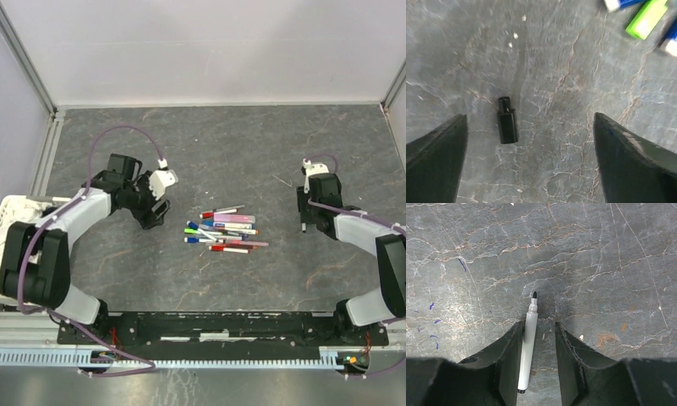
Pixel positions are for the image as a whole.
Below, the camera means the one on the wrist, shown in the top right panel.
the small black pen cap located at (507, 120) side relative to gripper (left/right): Left
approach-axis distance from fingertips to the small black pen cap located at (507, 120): 0.020 meters
